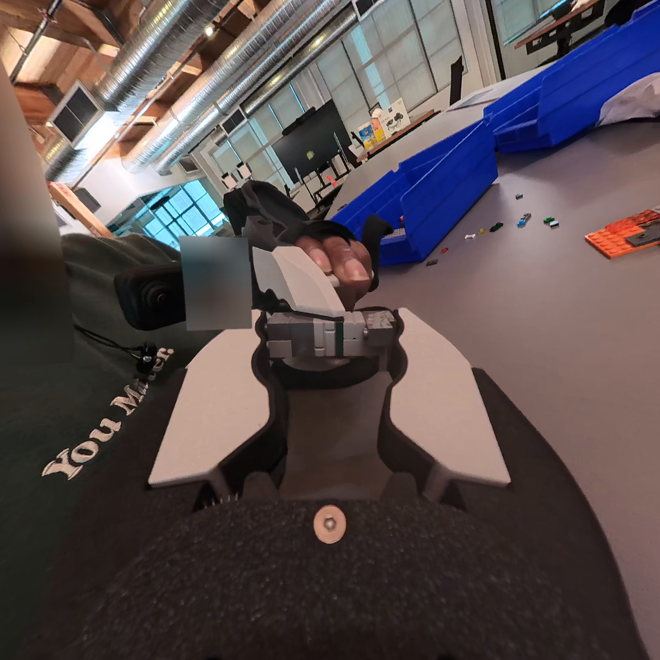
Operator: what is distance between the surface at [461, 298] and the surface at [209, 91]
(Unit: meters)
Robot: About 6.511 m
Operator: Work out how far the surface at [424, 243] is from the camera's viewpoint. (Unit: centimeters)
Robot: About 42.0 cm
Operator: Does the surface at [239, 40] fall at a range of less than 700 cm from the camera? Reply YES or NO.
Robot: YES
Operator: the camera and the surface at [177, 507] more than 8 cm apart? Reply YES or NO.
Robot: NO
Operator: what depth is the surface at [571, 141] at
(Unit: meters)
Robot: About 0.479 m
